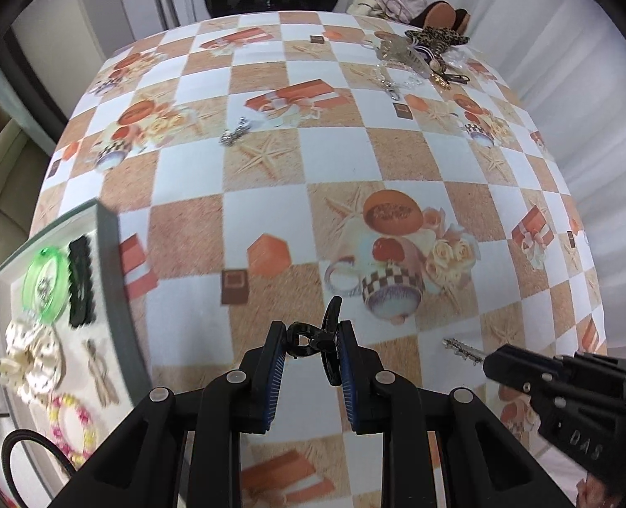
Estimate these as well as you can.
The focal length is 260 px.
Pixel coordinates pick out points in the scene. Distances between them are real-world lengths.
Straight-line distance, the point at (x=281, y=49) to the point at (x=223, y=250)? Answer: approx. 11.1 in
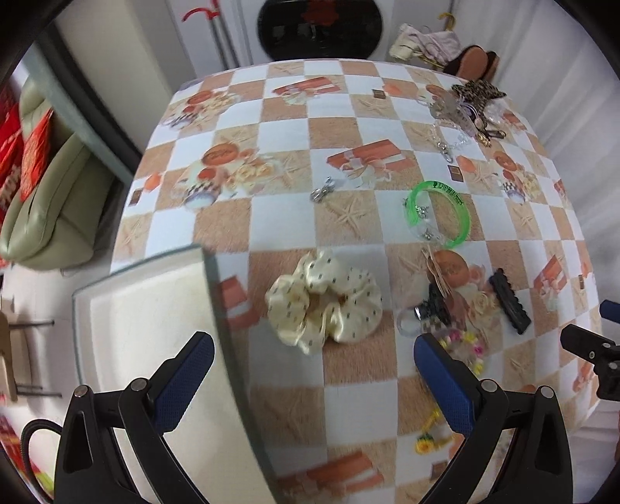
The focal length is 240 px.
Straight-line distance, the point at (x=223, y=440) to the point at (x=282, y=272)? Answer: approx. 6.9 in
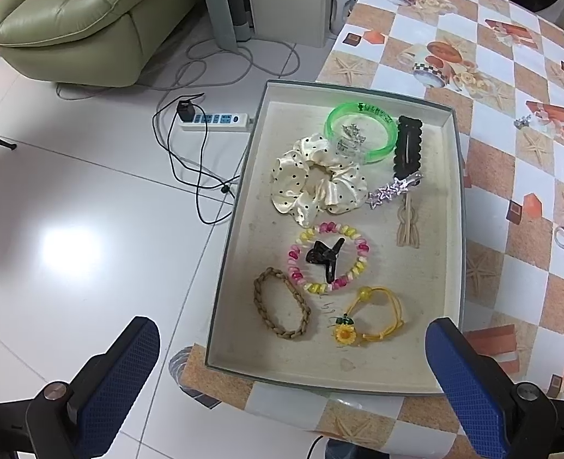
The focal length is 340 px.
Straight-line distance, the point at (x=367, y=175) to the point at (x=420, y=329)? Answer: approx. 6.3 in
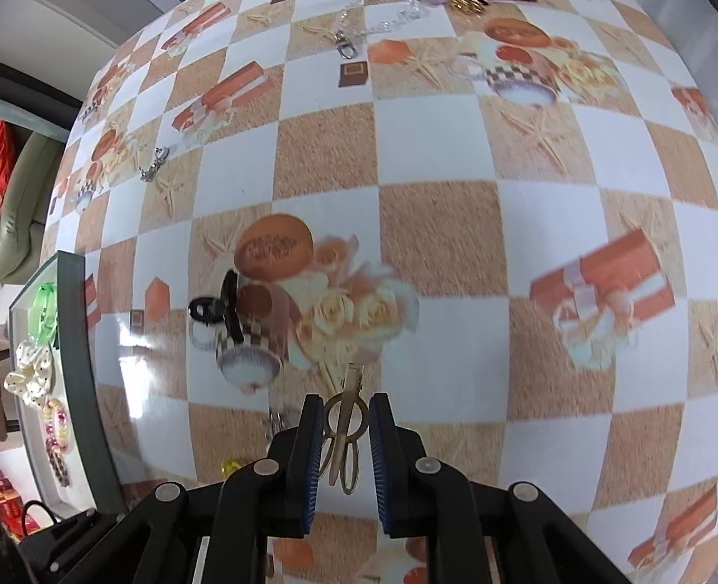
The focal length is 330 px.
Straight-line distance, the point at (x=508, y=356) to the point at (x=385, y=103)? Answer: approx. 6.5 in
